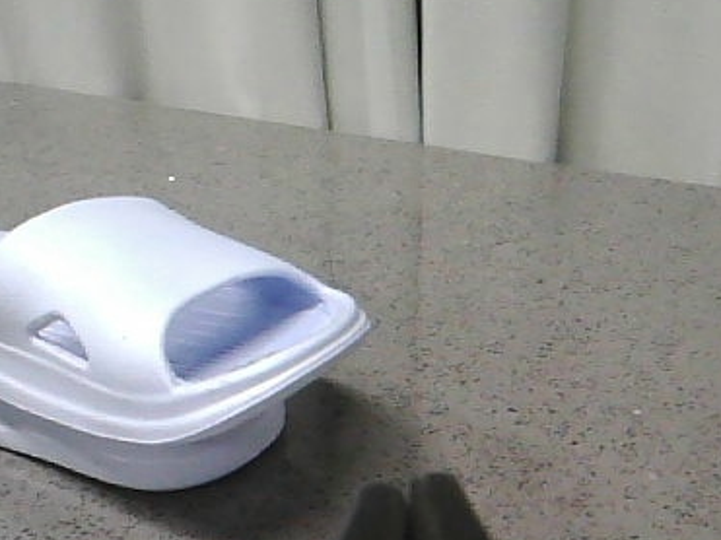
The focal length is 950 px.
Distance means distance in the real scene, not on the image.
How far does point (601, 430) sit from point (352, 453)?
10.1 centimetres

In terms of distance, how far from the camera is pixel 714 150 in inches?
22.97

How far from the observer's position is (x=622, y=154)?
24.34 inches

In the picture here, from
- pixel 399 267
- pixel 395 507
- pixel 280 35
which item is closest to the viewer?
pixel 395 507

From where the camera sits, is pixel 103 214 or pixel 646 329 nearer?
pixel 103 214

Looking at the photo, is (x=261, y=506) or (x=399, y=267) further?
(x=399, y=267)

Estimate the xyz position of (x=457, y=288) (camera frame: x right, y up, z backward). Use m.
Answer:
(0.050, -0.009, -0.485)

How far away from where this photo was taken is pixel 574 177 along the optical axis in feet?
1.995

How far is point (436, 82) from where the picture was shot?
2.091 feet

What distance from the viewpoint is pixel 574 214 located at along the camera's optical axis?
56.1 centimetres

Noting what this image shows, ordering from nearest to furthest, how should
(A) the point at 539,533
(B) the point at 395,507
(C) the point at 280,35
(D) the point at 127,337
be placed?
1. (B) the point at 395,507
2. (D) the point at 127,337
3. (A) the point at 539,533
4. (C) the point at 280,35

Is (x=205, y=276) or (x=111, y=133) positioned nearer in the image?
(x=205, y=276)

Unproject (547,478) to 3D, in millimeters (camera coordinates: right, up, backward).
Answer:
(71, -79, -355)

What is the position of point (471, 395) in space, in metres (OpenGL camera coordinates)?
(0.047, -0.054, -0.403)

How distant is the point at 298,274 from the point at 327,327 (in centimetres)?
3.6

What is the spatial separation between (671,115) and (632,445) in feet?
0.949

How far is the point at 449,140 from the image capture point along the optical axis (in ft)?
2.146

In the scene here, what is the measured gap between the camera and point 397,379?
41.6 cm

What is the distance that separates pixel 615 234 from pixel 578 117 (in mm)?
118

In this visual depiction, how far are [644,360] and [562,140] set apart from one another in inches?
9.62

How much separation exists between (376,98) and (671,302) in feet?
0.925

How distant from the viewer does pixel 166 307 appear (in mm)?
310

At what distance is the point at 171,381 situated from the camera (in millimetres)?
299
